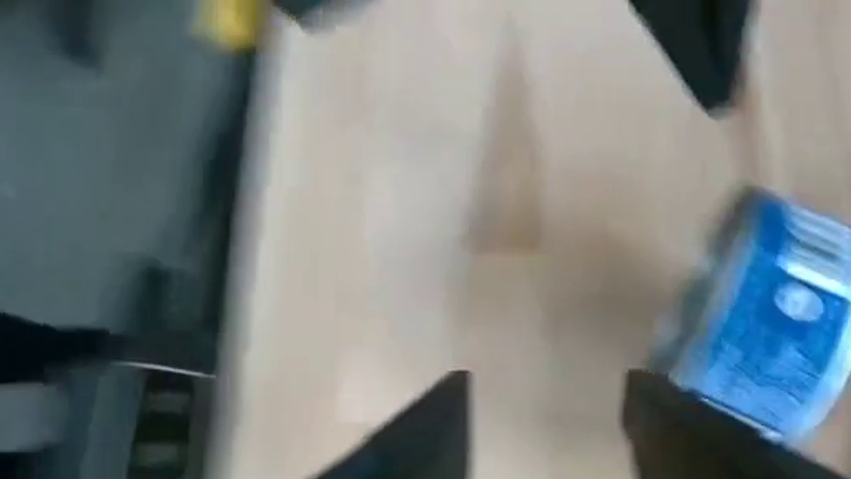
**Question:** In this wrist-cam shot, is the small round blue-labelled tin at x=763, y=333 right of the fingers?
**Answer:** yes

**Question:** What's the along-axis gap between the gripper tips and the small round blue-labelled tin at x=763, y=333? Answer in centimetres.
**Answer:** 2.0 centimetres

